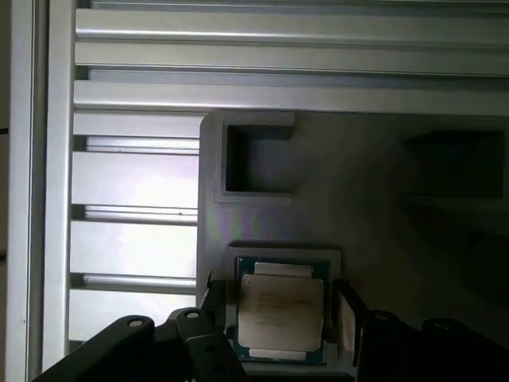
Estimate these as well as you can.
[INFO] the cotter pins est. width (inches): not visible
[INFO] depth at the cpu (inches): 6.3
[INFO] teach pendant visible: 0
